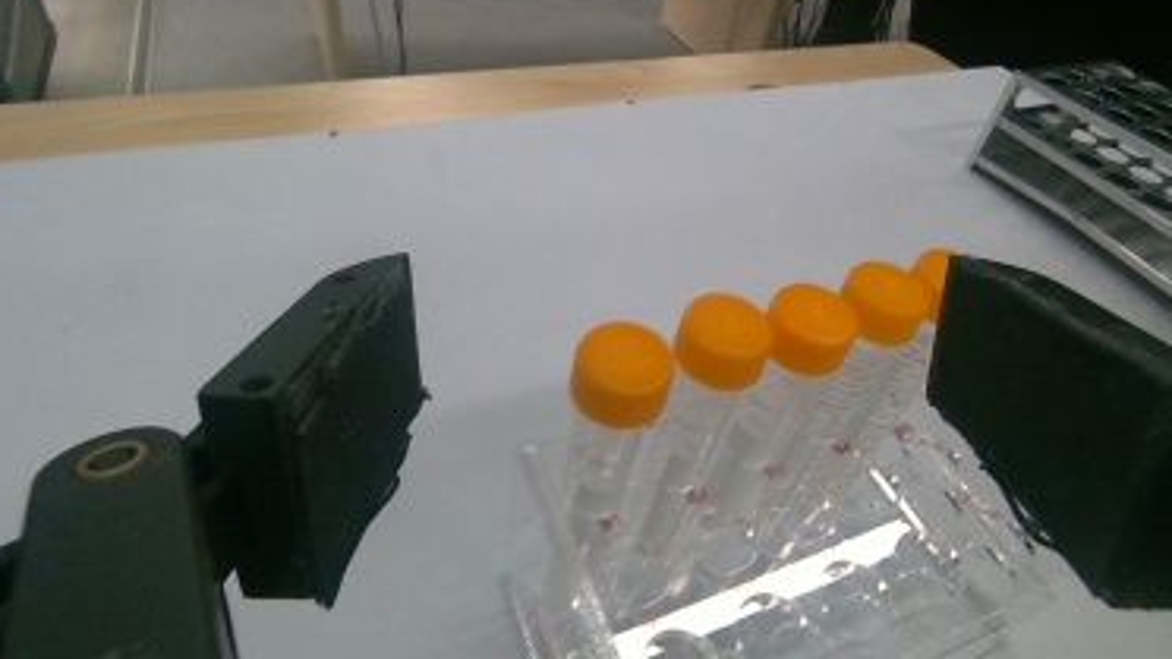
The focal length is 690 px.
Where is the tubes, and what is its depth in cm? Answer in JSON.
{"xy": [757, 335], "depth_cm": 15.0}
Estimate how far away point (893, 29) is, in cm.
157.7
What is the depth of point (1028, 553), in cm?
18.3
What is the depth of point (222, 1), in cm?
209.3
